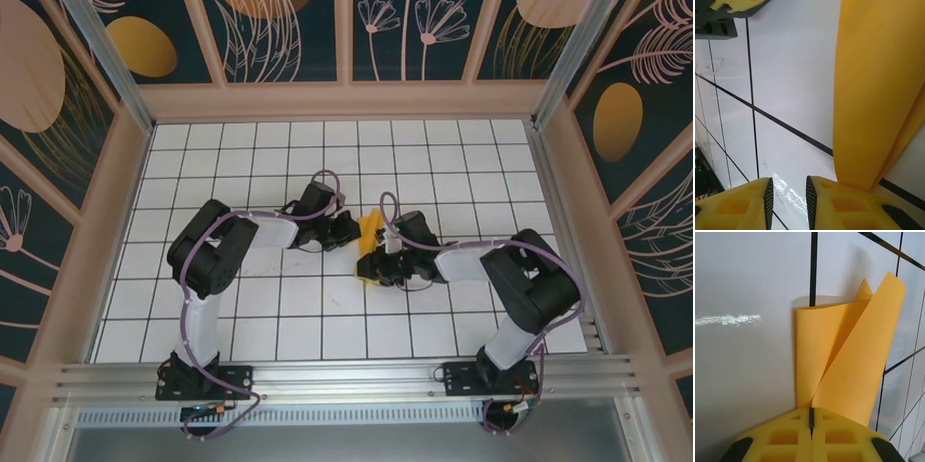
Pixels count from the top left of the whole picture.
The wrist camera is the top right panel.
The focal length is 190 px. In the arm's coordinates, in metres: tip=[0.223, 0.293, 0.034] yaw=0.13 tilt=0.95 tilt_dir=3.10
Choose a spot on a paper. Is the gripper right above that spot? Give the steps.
Paper: at (882, 96)
Going straight down, the gripper lands at: (824, 170)
Gap right in the picture ≈ 0.029 m
Gap up in the picture ≈ 0.048 m
Picture right, in the arm's axes = (cos(yaw), sin(yaw)) = (cos(0.13), sin(0.13)) = (0.992, 0.130)
Picture up, in the arm's axes = (-sin(yaw), cos(yaw)) = (-0.130, 0.992)
Move = gap right * picture right + gap up * picture up = 0.029 * (0.992, 0.130) + 0.048 * (-0.130, 0.992) = (0.023, 0.051) m
Target = tip + move = (0.223, 0.293) + (0.023, 0.051) = (0.246, 0.344) m
Distance to move = sqrt(0.023^2 + 0.051^2) = 0.056 m
Lined up (within 0.02 m)? 0.056 >= 0.02, so no
